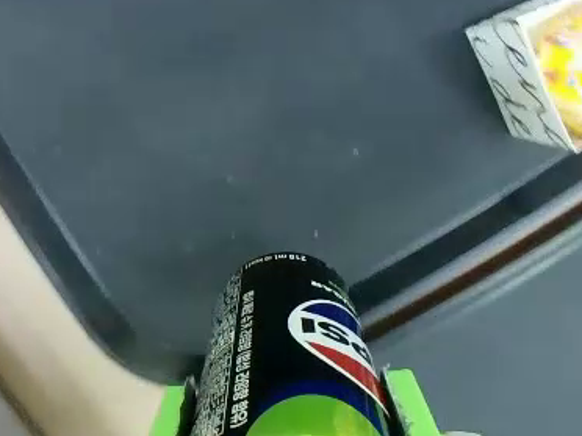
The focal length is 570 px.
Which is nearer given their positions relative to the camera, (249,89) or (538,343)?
(249,89)

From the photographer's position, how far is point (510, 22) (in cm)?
18.6

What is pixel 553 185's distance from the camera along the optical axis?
0.248 m

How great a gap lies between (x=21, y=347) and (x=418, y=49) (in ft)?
0.752

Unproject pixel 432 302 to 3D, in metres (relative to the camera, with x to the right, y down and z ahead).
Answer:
(0.066, 0.039, 0.257)

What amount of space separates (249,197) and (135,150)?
0.052m

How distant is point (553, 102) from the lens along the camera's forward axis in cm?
18.2

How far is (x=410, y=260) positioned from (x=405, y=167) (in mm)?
42

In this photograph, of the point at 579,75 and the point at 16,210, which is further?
the point at 16,210

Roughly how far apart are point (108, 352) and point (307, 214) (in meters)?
0.108

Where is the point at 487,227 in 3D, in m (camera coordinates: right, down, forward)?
(0.090, 0.004, 0.250)

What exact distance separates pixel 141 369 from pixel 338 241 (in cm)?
10.6

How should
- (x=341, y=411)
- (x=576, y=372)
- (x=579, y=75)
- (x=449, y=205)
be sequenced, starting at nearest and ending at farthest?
(x=341, y=411) < (x=579, y=75) < (x=449, y=205) < (x=576, y=372)

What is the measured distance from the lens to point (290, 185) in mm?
239

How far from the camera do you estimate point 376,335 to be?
0.259 m

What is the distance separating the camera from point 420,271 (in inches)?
9.95

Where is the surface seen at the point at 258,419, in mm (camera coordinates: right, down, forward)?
(-6, 41, 111)

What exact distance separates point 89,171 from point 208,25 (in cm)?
7.9

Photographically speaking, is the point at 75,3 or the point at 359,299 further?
the point at 359,299

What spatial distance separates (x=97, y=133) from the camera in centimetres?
22.9

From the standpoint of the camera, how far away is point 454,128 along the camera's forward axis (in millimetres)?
238

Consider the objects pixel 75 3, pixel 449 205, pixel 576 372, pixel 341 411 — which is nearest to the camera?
pixel 341 411

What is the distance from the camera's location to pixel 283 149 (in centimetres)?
23.6
